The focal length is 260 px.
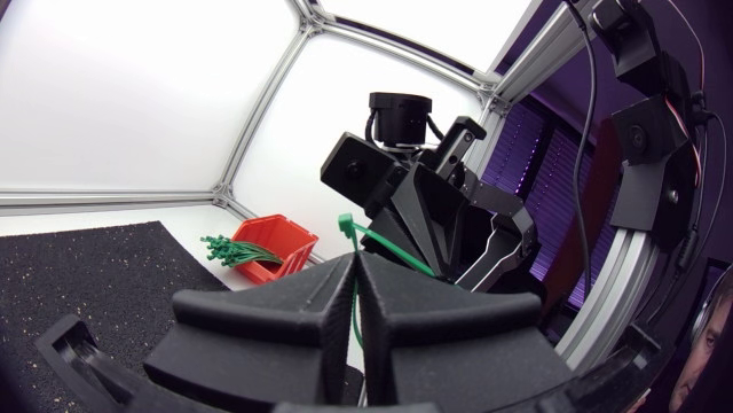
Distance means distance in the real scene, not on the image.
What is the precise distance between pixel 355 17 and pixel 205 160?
2.261 ft

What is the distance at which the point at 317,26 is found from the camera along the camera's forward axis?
2.699ft

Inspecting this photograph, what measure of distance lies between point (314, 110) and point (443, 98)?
432mm

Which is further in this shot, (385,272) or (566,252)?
(566,252)

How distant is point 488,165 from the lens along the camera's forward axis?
2357 mm

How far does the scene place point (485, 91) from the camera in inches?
27.61

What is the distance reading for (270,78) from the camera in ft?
2.786

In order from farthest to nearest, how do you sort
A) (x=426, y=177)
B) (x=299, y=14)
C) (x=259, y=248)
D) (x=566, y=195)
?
(x=566, y=195), (x=299, y=14), (x=259, y=248), (x=426, y=177)

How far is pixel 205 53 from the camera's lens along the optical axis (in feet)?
1.790

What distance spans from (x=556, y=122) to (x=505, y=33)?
94.92 inches

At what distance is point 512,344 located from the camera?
0.110ft

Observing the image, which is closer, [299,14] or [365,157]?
[365,157]

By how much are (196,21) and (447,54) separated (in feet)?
2.369

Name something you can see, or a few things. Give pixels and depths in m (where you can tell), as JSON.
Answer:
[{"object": "red box", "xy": [275, 243], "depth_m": 0.736}, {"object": "tie", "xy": [378, 239]}]

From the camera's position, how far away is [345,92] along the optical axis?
0.828 metres

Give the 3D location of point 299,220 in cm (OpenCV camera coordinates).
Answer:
(-18.9, 11.3, 85.5)

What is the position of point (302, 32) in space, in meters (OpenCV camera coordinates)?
(-0.197, -0.575, 0.833)

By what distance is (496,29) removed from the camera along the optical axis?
0.464 m
